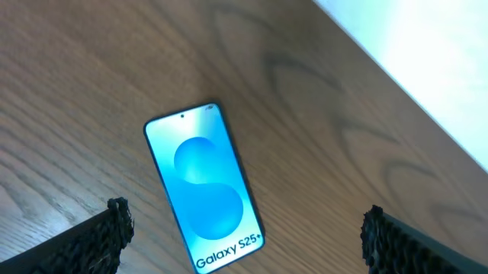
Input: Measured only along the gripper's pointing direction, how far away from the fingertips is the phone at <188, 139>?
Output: About 5.4 in
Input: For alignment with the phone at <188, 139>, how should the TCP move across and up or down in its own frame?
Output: Left 2.1 in and down 1.3 in
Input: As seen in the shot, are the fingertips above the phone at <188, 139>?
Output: No
